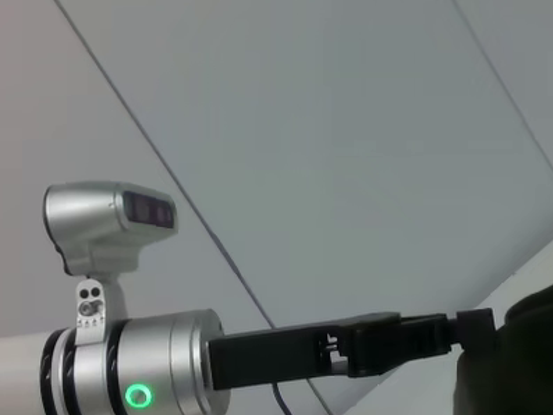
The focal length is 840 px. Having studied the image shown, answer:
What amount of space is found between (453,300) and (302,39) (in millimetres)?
332

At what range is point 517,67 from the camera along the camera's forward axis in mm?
976

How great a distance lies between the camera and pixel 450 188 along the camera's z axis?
94.3 cm

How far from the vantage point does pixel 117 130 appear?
81.9 cm

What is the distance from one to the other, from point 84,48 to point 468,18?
16.89 inches

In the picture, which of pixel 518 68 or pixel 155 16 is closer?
pixel 155 16

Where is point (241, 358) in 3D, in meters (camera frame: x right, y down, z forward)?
(-0.019, 0.083, 0.469)

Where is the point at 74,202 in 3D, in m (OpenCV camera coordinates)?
(-0.110, -0.003, 0.476)

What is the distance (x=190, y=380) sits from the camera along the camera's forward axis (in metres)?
0.46

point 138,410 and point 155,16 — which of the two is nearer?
point 138,410

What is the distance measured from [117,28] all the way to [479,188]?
1.419ft

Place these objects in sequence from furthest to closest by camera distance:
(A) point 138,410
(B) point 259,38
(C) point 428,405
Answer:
1. (B) point 259,38
2. (C) point 428,405
3. (A) point 138,410

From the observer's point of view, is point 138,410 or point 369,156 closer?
point 138,410

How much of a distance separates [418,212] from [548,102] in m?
0.22

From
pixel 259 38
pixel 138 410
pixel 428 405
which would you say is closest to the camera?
pixel 138 410

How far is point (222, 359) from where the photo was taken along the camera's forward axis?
468 millimetres

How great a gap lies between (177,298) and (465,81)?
0.41 m

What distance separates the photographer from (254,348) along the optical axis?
1.538 feet

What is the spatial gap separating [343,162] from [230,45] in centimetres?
17.0

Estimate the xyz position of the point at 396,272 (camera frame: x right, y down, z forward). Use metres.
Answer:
(0.131, 0.071, 0.917)

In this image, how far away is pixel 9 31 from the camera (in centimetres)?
78.8

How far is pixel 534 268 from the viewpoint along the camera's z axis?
35.65 inches

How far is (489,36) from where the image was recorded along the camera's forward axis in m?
0.96
